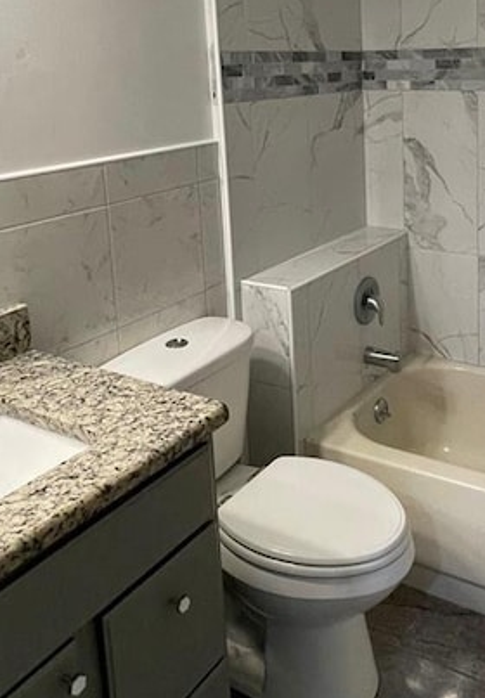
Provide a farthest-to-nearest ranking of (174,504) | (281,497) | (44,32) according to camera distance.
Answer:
(281,497), (44,32), (174,504)

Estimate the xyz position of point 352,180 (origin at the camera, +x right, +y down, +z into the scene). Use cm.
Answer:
(40, -62, 266)

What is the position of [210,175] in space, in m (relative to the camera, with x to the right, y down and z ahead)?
(-0.09, -0.48, 2.03)

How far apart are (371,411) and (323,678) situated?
0.85 metres

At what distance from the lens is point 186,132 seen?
77.1 inches

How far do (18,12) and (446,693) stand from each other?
5.93 ft

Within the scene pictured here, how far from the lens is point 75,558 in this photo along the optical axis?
1140 millimetres

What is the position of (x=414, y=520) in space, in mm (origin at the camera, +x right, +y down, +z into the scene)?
(482, 444, 2169)

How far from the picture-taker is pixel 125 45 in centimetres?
174

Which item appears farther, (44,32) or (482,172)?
(482,172)

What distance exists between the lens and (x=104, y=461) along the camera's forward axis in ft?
3.92

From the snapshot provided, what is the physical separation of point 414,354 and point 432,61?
109 centimetres

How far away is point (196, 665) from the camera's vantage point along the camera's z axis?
1.44 meters

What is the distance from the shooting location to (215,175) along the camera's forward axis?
80.7 inches

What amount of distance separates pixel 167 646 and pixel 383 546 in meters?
0.51

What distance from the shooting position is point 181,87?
6.26 ft

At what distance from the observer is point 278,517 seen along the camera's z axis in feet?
5.83

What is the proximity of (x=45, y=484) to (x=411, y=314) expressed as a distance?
192 cm

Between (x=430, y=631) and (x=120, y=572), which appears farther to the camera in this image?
(x=430, y=631)

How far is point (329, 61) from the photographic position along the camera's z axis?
7.92 feet

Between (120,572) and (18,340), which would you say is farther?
(18,340)

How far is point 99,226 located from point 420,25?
1425 millimetres

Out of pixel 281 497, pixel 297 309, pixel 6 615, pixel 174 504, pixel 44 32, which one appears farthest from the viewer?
pixel 297 309
